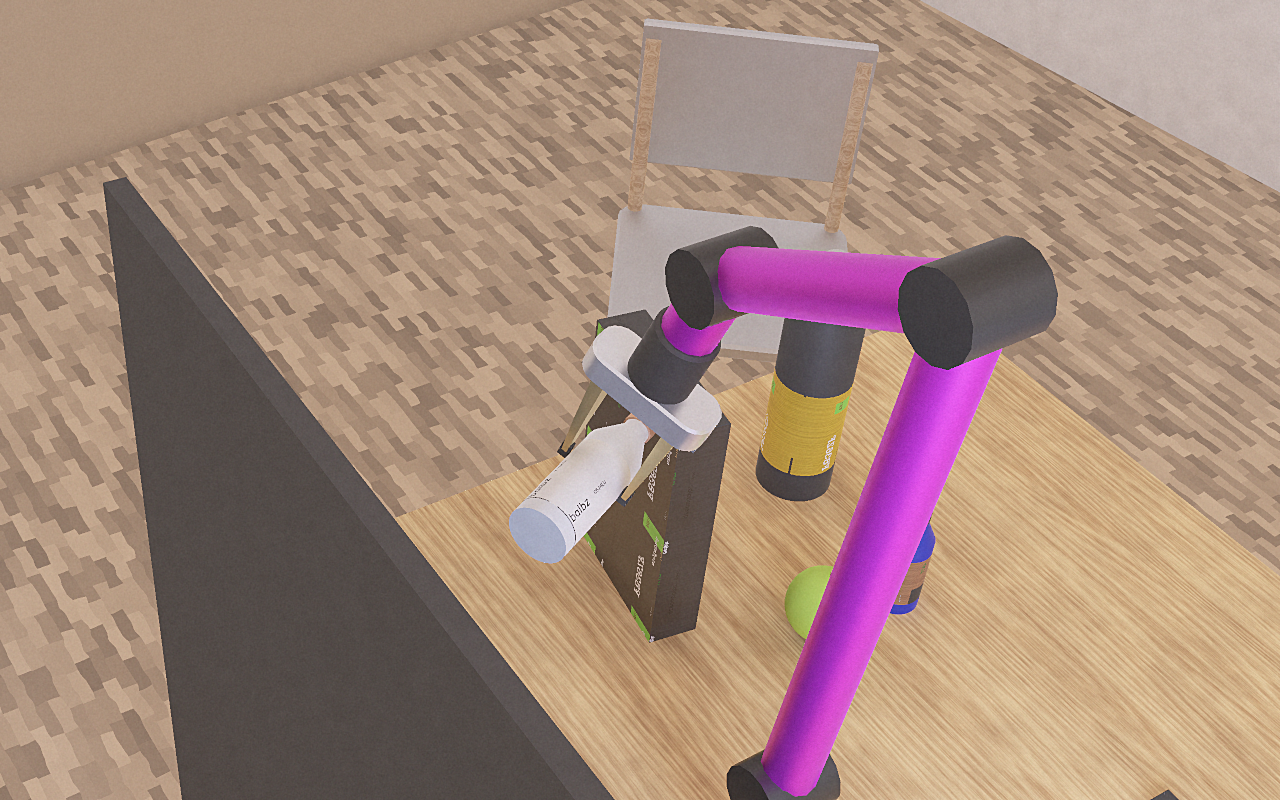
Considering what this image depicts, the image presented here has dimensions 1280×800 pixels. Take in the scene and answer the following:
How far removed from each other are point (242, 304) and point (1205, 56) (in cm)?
256.2

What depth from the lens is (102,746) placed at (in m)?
2.722

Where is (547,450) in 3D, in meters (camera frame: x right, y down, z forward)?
(-0.185, 0.101, 3.367)

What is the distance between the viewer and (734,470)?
1.957 metres

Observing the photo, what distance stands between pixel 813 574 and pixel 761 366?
1.920 meters

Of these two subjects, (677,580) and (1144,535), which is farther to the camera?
(1144,535)

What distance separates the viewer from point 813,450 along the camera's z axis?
73.91 inches

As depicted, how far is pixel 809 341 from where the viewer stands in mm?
1783

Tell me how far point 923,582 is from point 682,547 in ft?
0.973

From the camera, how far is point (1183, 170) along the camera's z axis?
14.586 ft

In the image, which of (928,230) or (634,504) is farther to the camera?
(928,230)

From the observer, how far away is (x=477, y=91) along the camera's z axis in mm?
4404

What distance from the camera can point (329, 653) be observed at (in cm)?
128.1

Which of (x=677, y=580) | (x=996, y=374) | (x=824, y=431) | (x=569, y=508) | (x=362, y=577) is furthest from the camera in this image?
(x=996, y=374)

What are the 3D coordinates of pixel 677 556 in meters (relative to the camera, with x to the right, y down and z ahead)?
(0.037, 0.155, 1.670)

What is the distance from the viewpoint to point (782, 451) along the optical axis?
1.888m

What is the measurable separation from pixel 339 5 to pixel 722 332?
3.161 meters
